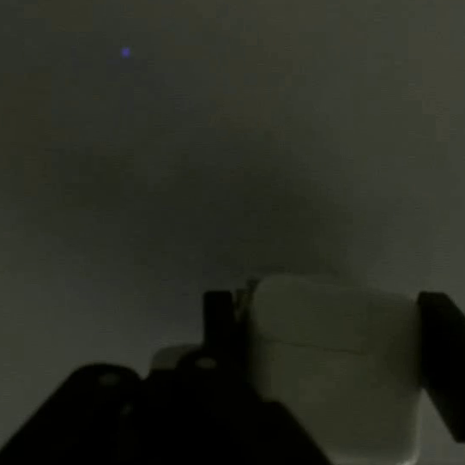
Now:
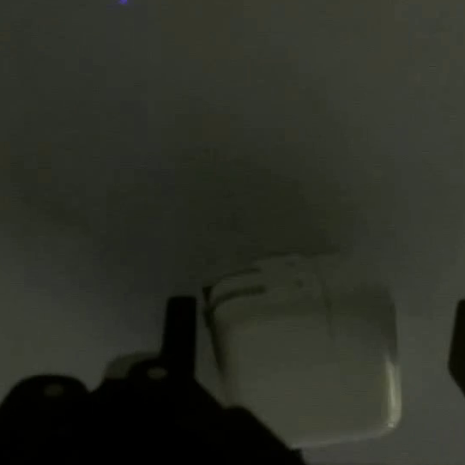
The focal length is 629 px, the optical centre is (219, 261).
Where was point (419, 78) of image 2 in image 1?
[450, 153]
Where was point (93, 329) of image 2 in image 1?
[115, 355]
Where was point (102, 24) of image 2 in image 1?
[166, 71]
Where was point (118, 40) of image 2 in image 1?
[179, 87]
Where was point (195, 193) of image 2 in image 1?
[231, 236]
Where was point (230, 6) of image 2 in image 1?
[286, 69]
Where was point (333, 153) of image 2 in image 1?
[364, 213]
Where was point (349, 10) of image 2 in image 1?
[393, 85]
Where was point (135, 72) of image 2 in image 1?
[191, 118]
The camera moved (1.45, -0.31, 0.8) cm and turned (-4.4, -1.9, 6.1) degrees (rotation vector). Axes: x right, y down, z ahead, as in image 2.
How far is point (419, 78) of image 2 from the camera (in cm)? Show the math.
In image 1: (450, 153)
Lens distortion: small
Corrected for the turn = (450, 153) rotated by (4.4, 1.9, -6.1) degrees = (462, 75)
Shift in x = 462 - 419 = 43 px
Pixels from centre = 462 - 219 = 243 px
Depth = (focal length * move right - pixels from centre * move ahead) / shift = (629 * 1.45 - 243 * 0.8) / 43 = (912.05 - 194.4) / 43 = 717.65 / 43 = 16.7 cm
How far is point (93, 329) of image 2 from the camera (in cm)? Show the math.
In image 1: (115, 355)
Lens distortion: small
Corrected for the turn = (115, 355) rotated by (4.4, 1.9, -6.1) degrees = (145, 315)
Shift in x = 145 - 93 = 52 px
Pixels from centre = 145 - 219 = -74 px
Depth = (focal length * move right - pixels from centre * move ahead) / shift = (629 * 1.45 - (-74) * 0.8) / 52 = (912.05 - (-59.2)) / 52 = 971.25 / 52 = 18.7 cm
